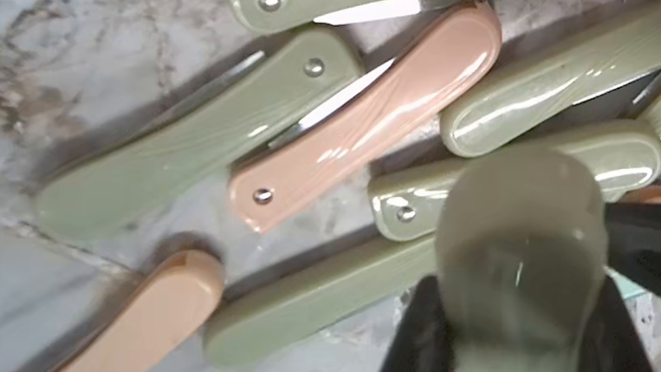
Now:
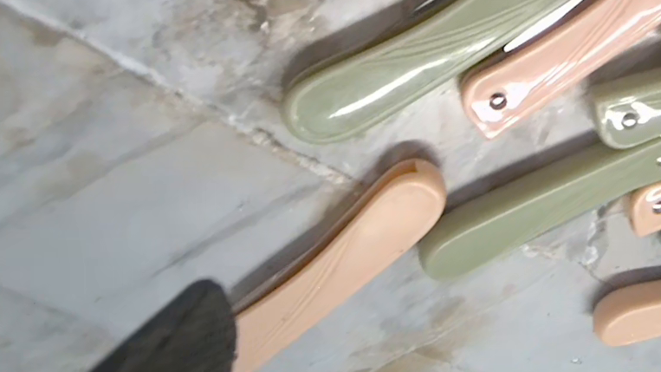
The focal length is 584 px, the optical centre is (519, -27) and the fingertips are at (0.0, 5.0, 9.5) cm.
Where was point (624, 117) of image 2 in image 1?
[400, 210]
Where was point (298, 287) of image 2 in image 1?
out of view
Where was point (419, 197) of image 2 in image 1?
[188, 289]
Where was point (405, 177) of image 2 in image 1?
[174, 269]
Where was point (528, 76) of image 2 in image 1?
[291, 172]
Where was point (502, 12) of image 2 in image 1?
[255, 113]
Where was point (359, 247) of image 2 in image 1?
[129, 338]
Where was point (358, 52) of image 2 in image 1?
[109, 151]
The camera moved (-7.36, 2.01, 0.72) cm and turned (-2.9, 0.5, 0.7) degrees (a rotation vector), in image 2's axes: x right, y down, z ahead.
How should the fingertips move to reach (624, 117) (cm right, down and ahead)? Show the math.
Same point in image 1: (400, 210)
Lens distortion: small
With the camera's turn undone = (400, 210) rotated by (2.9, -0.5, -0.7) degrees = (400, 178)
Disparity in x = 400 − 624 = -224 px
Pixels from centre = 400 − 519 = -119 px
Depth = (focal length × move right − pixels from centre × move ahead) ÷ disparity = (584 × (-7.36) − (-119) × 0.72) ÷ (-224) = (-4298.24 − (-85.68)) ÷ (-224) = -4212.56 ÷ (-224) = 18.8 cm
Right of the camera ≈ 3.4 cm
Down from the camera ≈ 4.3 cm
From the fingertips = (right, down, depth) − fingertips = (3.4, 4.3, 18.8) − (0.0, 5.0, 9.5) = (3.4, -0.7, 9.3) cm
Between the fingers? no
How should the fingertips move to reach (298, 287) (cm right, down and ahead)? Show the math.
Same point in image 1: out of view, so can't triangulate
Estimated depth ≈ 18.2 cm
Right of the camera ≈ -6.9 cm
Down from the camera ≈ 9.1 cm
From the fingertips = (right, down, depth) − fingertips = (-6.9, 9.1, 18.2) − (0.0, 5.0, 9.5) = (-6.9, 4.1, 8.7) cm
Between the fingers? no
